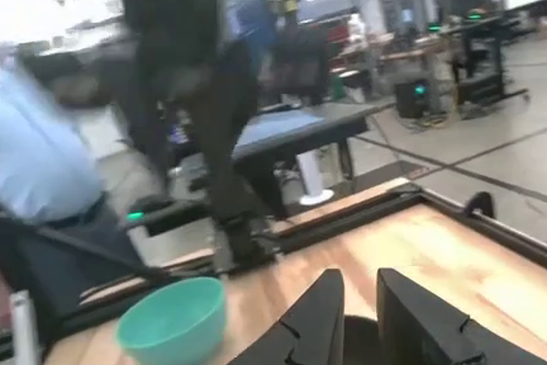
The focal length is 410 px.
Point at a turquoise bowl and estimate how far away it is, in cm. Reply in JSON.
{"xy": [184, 306], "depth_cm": 60.9}
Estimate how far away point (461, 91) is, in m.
4.598
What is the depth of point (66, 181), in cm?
113.3
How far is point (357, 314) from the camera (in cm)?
55.4
